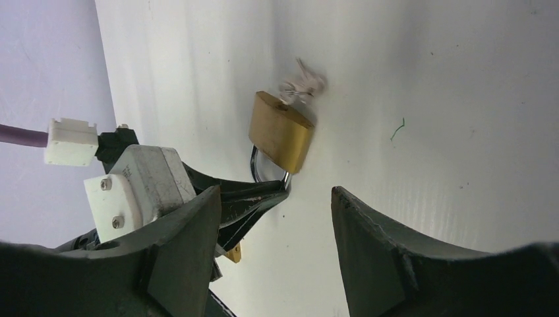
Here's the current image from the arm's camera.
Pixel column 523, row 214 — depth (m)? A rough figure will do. 0.15
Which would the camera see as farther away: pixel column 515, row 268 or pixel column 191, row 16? pixel column 191, row 16
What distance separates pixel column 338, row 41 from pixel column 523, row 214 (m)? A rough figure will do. 0.15
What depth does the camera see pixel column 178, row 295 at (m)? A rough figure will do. 0.09
